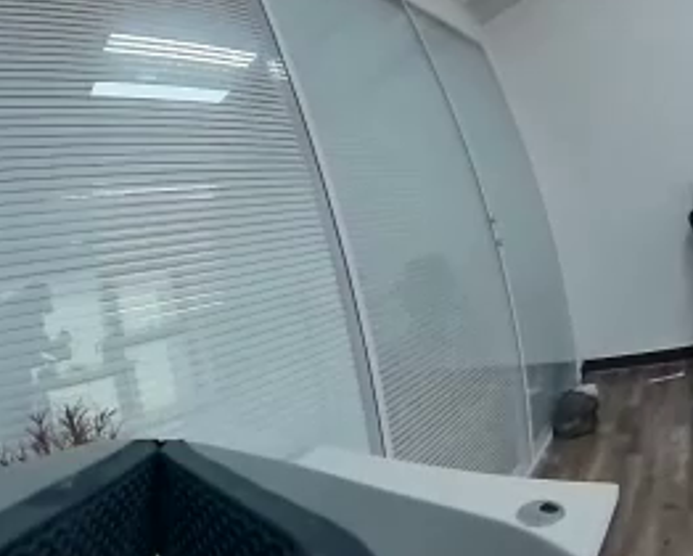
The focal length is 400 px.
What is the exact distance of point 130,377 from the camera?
0.65 meters

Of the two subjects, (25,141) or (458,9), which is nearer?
(25,141)

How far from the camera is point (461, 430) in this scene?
146.4 cm

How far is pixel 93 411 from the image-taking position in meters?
0.58

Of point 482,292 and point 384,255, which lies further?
point 482,292

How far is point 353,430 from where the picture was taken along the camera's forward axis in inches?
41.68

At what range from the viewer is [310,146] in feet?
3.61

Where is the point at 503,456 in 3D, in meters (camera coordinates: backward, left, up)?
(-1.730, -0.694, -0.728)

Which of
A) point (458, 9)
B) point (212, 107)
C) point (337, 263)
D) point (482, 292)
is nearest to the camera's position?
point (212, 107)

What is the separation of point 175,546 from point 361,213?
116.6cm

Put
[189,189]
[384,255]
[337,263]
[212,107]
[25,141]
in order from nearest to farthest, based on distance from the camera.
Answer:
[25,141] < [189,189] < [212,107] < [337,263] < [384,255]

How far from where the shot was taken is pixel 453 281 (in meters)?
1.56

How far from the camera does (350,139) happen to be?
1.26 m

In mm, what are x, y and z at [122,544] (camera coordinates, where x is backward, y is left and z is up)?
(-75, 46, -65)

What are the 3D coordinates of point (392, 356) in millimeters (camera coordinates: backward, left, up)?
(-1208, -136, -221)

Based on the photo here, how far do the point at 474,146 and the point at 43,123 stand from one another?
1920 millimetres

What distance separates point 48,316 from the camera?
1.794 feet

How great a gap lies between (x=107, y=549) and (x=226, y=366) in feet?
2.53

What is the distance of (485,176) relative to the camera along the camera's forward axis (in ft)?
6.69

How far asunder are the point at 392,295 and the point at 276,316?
1.463 ft

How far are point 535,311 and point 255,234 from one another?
1.77 meters

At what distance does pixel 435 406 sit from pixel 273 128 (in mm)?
981

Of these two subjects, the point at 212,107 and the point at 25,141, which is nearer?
the point at 25,141
